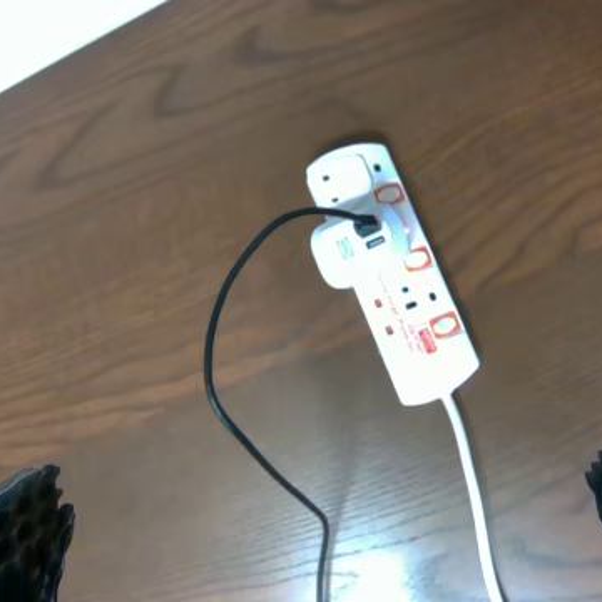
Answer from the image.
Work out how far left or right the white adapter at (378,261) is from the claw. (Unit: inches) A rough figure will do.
right by 2
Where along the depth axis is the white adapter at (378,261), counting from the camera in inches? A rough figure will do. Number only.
15
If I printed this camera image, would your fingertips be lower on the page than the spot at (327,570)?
no
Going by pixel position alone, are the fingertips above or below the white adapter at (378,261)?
below
